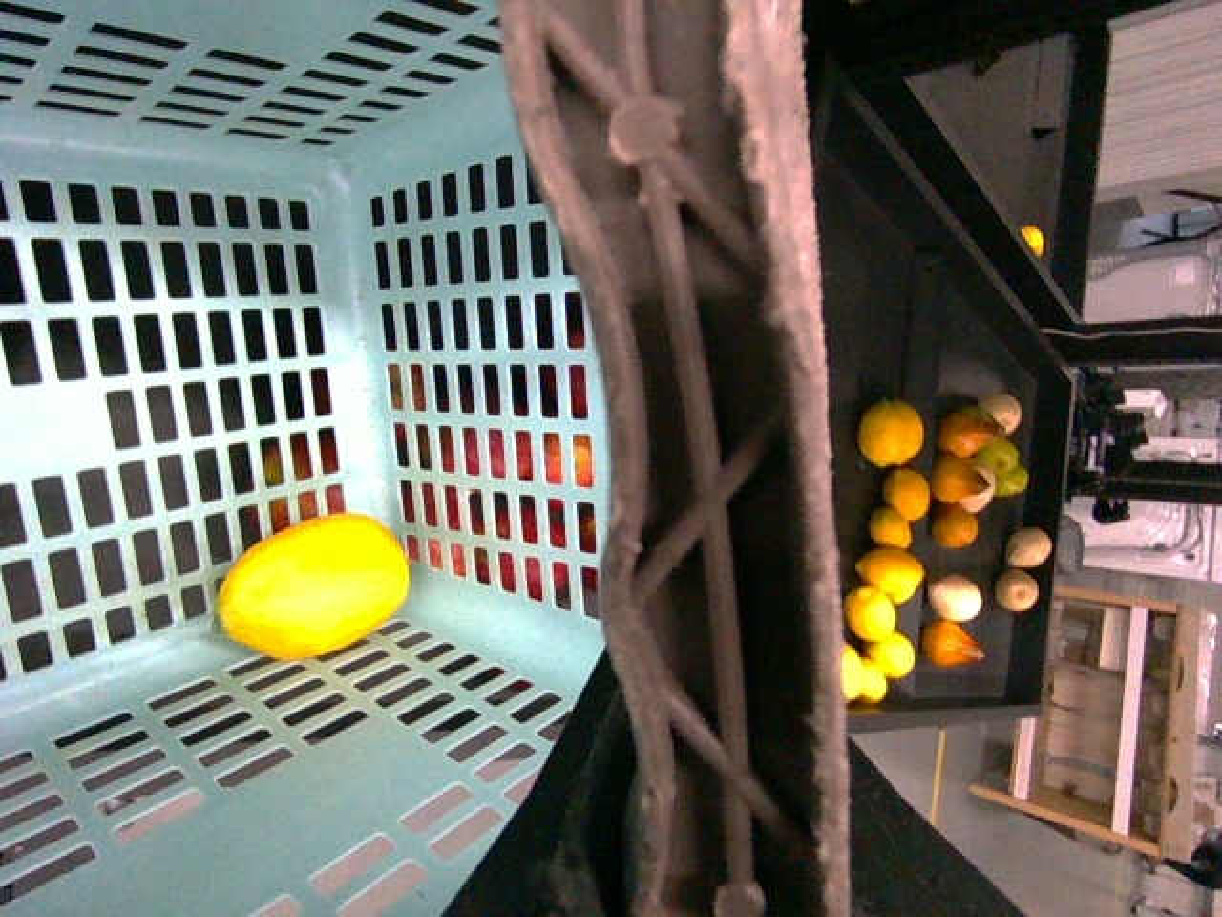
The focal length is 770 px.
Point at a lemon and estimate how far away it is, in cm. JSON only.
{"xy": [314, 585], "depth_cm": 31.3}
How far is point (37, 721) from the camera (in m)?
0.27
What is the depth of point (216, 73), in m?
0.22
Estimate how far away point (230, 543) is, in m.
0.32
